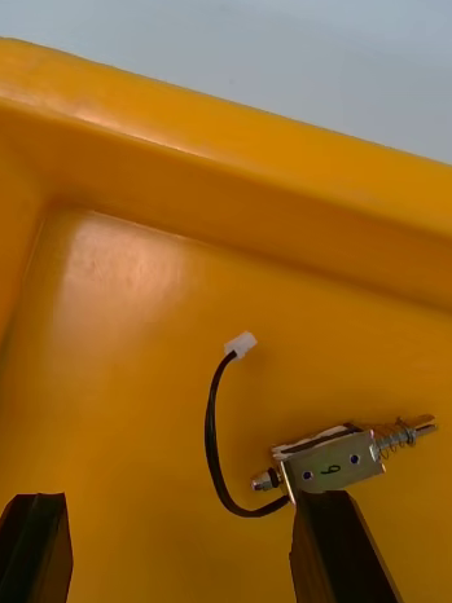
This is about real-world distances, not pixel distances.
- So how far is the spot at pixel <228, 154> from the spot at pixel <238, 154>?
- 2 mm
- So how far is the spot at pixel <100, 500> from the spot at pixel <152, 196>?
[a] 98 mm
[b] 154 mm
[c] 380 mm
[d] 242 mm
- a
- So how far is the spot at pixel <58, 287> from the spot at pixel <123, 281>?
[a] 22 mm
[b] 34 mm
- a
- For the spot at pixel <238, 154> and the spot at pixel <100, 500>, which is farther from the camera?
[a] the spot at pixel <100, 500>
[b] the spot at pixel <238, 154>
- a
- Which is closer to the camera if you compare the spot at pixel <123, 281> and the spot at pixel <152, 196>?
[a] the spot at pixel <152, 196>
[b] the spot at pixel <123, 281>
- a
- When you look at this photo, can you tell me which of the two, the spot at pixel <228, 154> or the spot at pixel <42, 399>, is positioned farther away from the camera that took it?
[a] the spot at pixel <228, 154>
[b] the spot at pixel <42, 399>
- b
